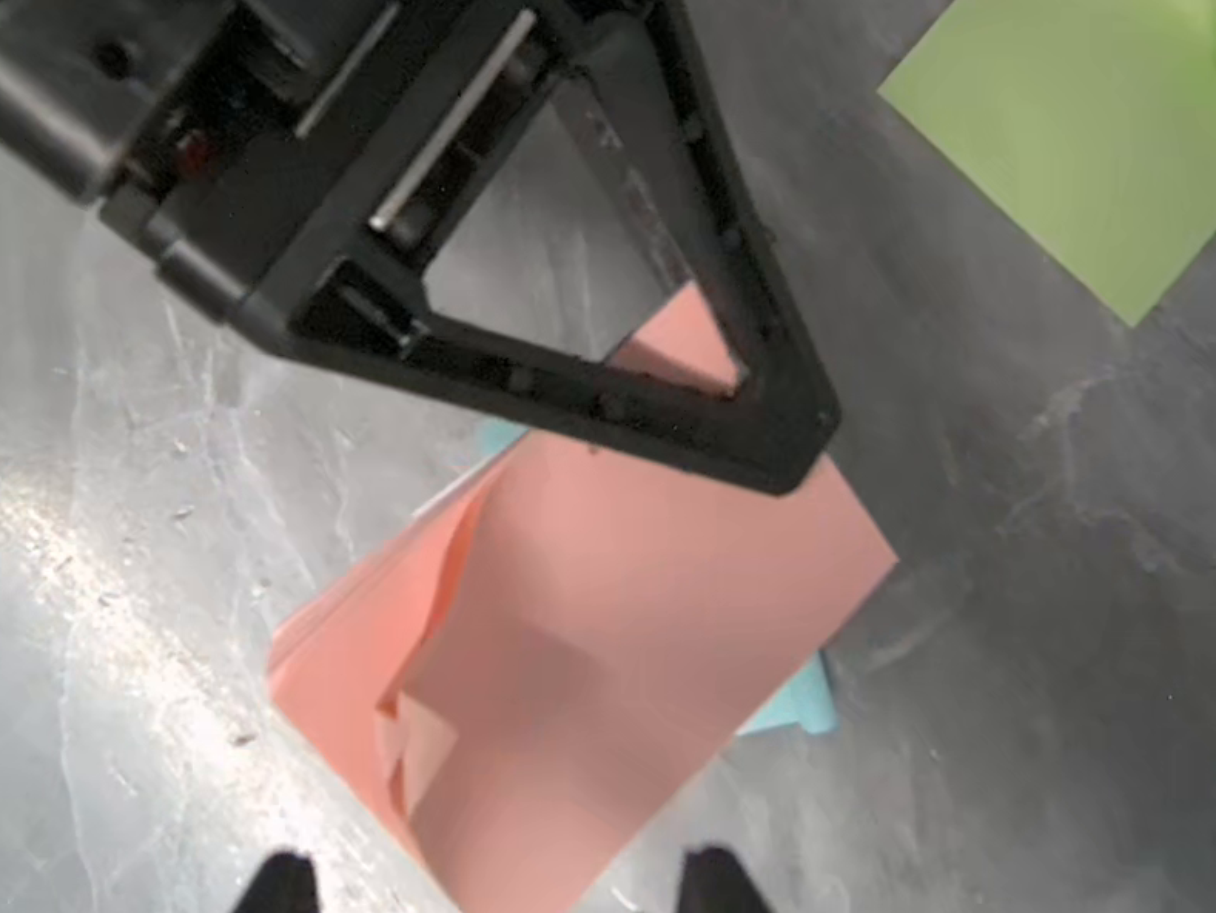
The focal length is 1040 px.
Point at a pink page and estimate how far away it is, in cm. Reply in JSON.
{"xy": [538, 660], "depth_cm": 13.7}
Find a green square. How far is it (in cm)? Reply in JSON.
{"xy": [1093, 82], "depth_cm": 23.2}
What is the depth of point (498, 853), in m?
0.138
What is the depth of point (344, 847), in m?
0.224
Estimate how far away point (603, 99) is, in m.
0.127
